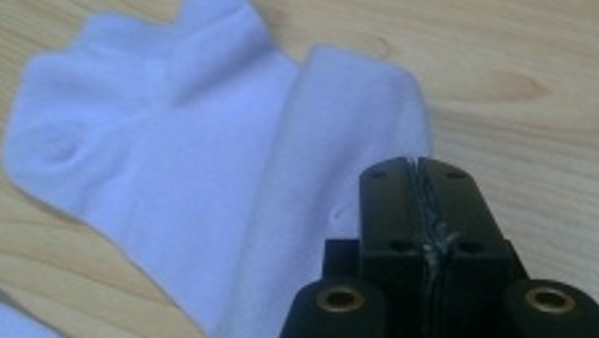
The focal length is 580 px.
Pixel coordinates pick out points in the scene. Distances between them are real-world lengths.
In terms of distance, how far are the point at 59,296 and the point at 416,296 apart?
0.135 m

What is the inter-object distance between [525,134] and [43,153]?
6.14 inches

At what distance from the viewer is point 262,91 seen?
0.192m

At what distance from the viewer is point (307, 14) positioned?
20.6 centimetres

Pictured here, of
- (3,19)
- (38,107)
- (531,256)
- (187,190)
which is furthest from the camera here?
(3,19)

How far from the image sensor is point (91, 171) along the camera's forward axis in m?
0.194

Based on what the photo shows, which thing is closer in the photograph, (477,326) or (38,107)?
(477,326)

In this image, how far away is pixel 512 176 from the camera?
0.164 meters

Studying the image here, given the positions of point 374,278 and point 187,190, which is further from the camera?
point 187,190

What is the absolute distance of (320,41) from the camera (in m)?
0.200

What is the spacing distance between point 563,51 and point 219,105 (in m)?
0.112

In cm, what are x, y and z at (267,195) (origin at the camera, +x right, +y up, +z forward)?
(-0.9, -0.8, 16.7)

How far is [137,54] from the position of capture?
0.210 m

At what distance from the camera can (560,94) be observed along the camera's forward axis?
0.564 feet

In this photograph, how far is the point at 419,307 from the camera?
0.078m

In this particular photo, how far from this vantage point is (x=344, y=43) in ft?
0.647

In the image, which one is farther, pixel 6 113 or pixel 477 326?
pixel 6 113

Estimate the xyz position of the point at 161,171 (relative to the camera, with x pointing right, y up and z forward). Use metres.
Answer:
(-0.043, -0.001, 0.188)

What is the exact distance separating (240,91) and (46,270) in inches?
3.21

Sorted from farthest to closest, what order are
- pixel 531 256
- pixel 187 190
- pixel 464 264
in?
pixel 187 190
pixel 531 256
pixel 464 264

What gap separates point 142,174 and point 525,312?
0.145 metres

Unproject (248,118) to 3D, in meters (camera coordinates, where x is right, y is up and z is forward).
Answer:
(-0.016, 0.016, 0.189)
